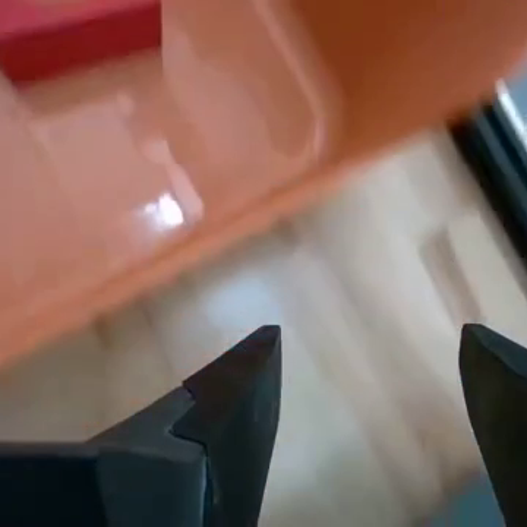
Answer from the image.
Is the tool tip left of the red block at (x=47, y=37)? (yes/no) No
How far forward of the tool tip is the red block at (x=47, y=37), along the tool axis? 87mm
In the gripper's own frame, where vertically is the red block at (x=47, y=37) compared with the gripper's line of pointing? Up: 74mm
